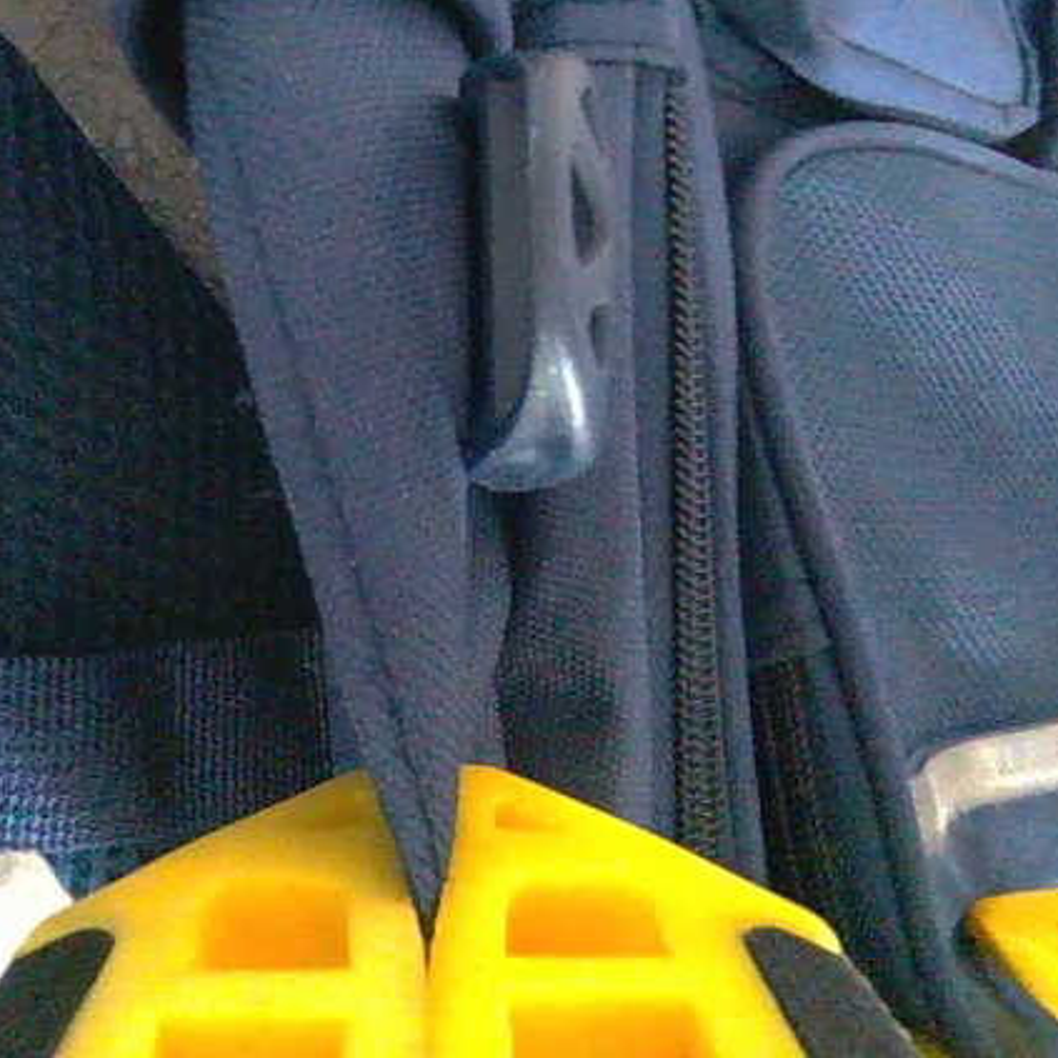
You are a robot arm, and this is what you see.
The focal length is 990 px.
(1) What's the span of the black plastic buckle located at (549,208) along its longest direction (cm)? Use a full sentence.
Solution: The longest visible dimension of the black plastic buckle located at (549,208) is 4 centimeters.
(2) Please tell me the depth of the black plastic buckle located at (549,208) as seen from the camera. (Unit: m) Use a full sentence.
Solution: The camera sees the black plastic buckle located at (549,208) at a depth of 0.08 meters.
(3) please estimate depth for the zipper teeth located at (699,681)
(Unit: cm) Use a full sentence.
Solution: The camera is separated from the zipper teeth located at (699,681) by 11 centimeters.
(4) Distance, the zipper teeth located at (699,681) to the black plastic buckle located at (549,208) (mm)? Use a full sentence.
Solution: Taking depth into account, the zipper teeth located at (699,681) and the black plastic buckle located at (549,208) are 57 millimeters apart.
